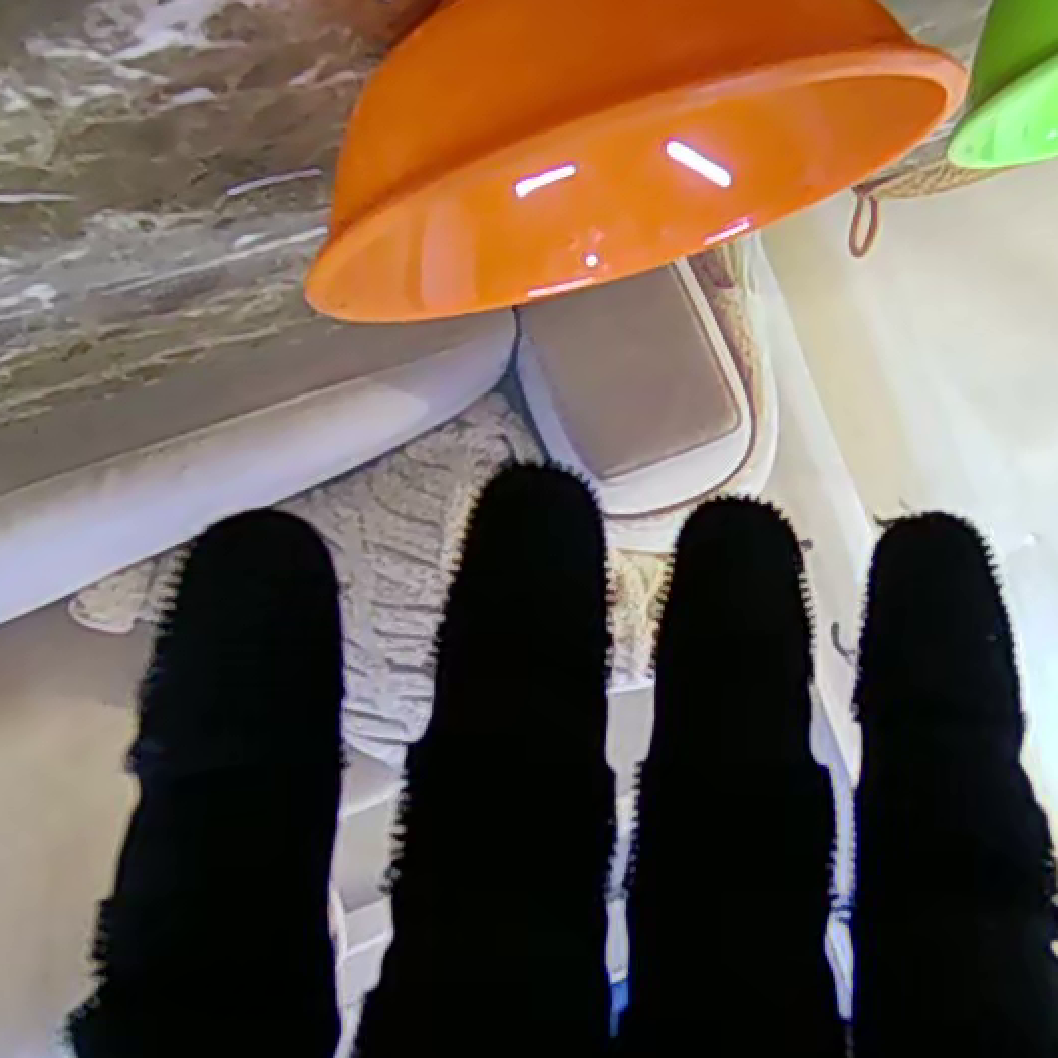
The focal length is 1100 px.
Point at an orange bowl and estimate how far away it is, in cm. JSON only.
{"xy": [661, 85], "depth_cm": 17.9}
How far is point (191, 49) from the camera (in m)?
0.209
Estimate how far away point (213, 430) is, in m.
0.495
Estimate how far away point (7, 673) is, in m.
0.501
